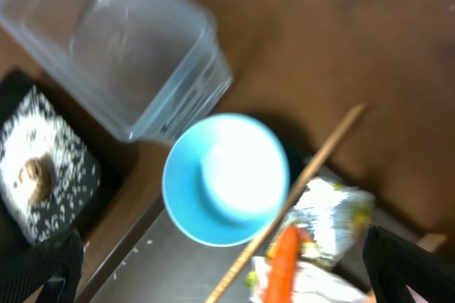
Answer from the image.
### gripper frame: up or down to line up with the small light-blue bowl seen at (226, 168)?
In the gripper's frame, the vertical direction toward the small light-blue bowl seen at (226, 168) is down.

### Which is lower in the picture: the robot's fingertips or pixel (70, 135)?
In the picture, the robot's fingertips appear lower than pixel (70, 135).

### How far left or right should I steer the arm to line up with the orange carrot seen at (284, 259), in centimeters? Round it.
The TCP must translate sideways to align with the orange carrot seen at (284, 259), by 5 centimeters right.

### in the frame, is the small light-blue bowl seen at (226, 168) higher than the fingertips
Yes.

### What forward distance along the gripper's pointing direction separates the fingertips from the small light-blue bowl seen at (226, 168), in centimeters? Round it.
The remaining forward travel before the fingers are even with the small light-blue bowl seen at (226, 168) is 19 centimeters.

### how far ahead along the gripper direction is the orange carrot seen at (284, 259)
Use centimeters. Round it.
The approach depth from the fingertips to the orange carrot seen at (284, 259) is about 11 centimeters.

